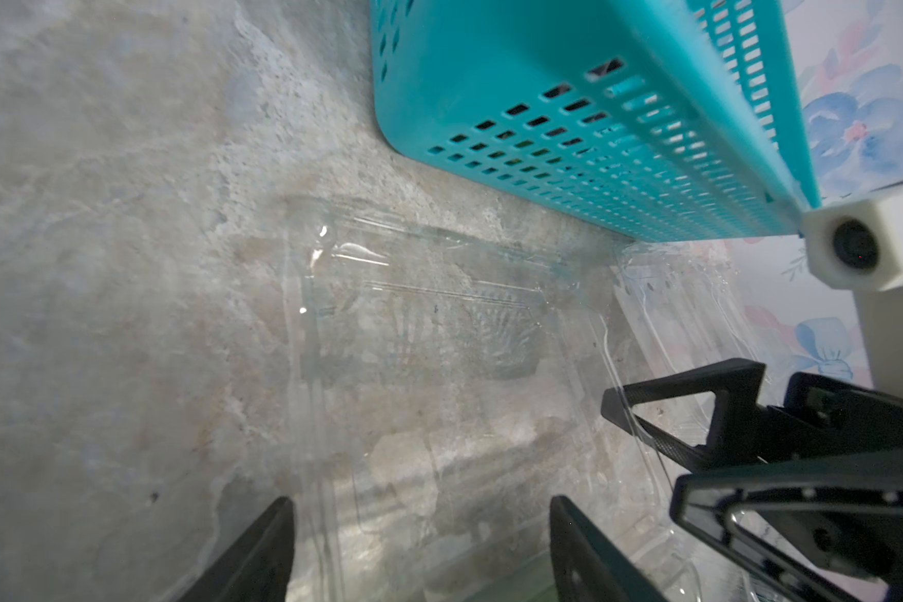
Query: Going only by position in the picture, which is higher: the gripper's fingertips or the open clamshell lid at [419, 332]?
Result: the open clamshell lid at [419, 332]
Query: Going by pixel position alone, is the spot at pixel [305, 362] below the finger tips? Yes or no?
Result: no
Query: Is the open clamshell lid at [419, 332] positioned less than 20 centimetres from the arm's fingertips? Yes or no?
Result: yes
